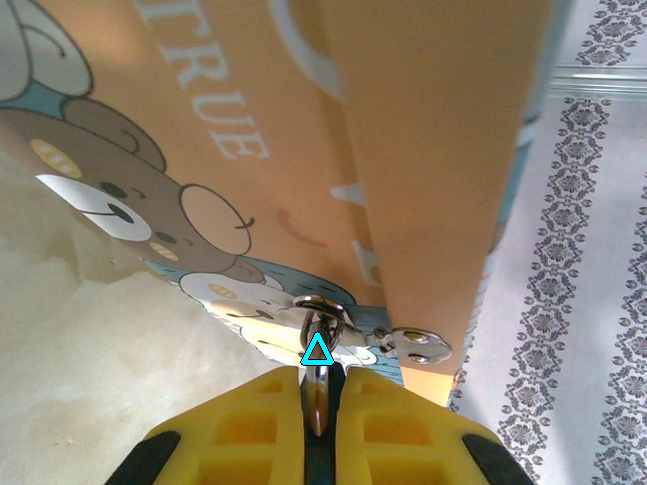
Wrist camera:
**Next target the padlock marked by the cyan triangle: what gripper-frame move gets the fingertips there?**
left: 0.1 cm, then up: 2.1 cm, then back: 0.9 cm

